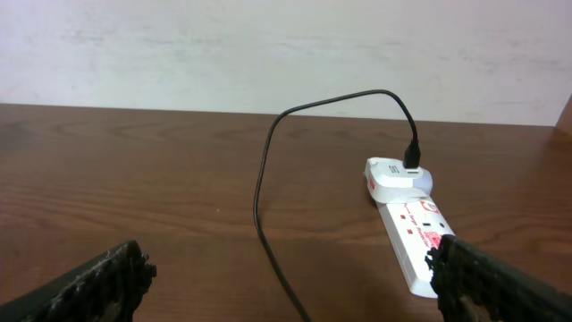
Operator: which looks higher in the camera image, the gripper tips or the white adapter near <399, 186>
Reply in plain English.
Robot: In the camera image, the white adapter near <399, 186> appears higher than the gripper tips.
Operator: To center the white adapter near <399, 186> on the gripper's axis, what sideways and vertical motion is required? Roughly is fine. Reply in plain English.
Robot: The gripper should go 130 mm to the right and 92 mm down.
